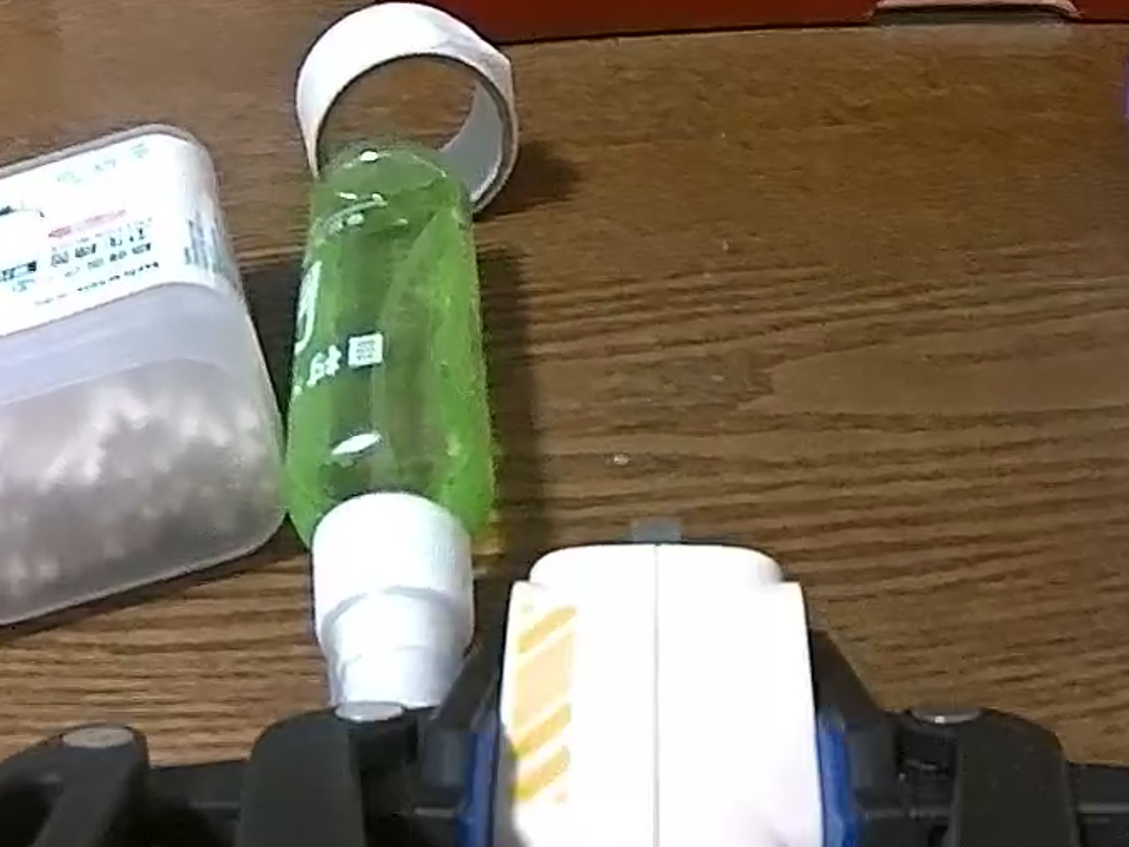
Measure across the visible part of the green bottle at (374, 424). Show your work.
True size ~ 3.2 cm
Opposite edges: (288, 424), (490, 424)
Size in the image = 490 - 288 = 202 px
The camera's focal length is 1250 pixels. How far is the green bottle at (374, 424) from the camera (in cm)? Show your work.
Distance = focal length * true size / size in the image = 1250 * 3.2 / 202 = 19.8 cm
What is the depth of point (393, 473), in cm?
17.8
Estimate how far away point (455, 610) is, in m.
0.164
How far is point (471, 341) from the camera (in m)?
0.203
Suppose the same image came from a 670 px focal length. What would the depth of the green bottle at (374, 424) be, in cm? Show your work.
Distance = focal length * true size / size in the image = 670 * 3.2 / 202 = 10.6 cm
